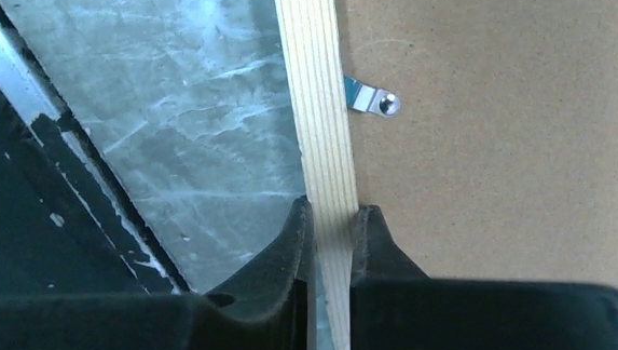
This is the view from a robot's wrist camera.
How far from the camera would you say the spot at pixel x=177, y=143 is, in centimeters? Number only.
15.2
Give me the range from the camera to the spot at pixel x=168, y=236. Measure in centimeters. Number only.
16.6
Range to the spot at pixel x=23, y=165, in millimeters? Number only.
152
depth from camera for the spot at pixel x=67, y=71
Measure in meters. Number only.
0.142
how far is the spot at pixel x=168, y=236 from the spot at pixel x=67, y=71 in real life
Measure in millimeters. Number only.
60
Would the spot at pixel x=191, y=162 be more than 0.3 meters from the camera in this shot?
no
